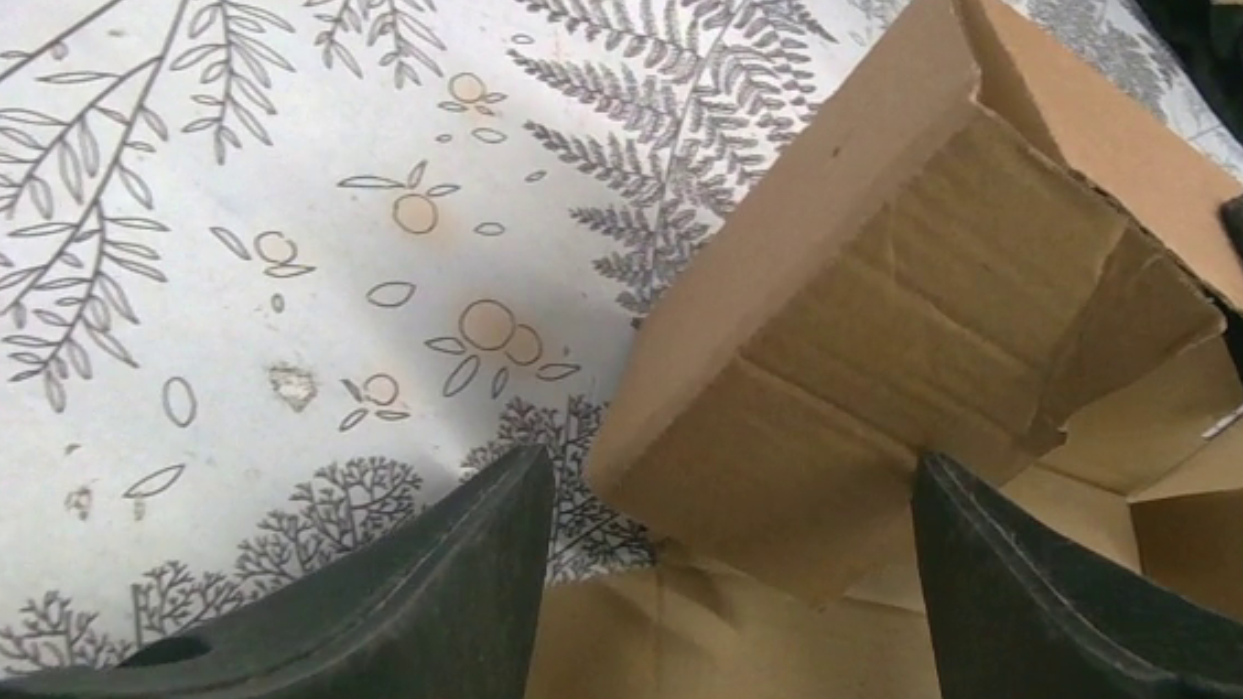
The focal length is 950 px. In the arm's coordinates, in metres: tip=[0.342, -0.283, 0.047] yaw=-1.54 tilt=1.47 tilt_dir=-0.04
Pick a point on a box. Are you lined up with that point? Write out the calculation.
Box: pixel (957, 289)
Spot straight below the gripper: (718, 479)
Offset right in the picture ≈ 0.007 m
Offset up in the picture ≈ 0.015 m
Picture right, in the arm's axes = (cos(yaw), sin(yaw)) = (cos(-1.54), sin(-1.54)) = (0.031, -1.000)
Picture up, in the arm's axes = (-sin(yaw), cos(yaw)) = (1.000, 0.031)
Move = offset right × picture right + offset up × picture up = 0.007 × (0.031, -1.000) + 0.015 × (1.000, 0.031) = (0.015, -0.007) m
New position = tip + move = (0.342, -0.283) + (0.015, -0.007) = (0.357, -0.290) m
Distance to move = √(0.015² + (-0.007)²) = 0.017 m
Lined up (within 0.02 m)? 0.017 < 0.02, so yes
